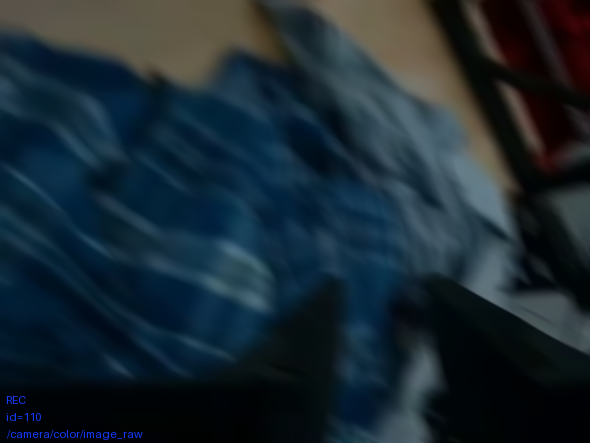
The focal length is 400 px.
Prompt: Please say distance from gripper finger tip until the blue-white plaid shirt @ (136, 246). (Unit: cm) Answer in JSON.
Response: {"result_cm": 12.7}

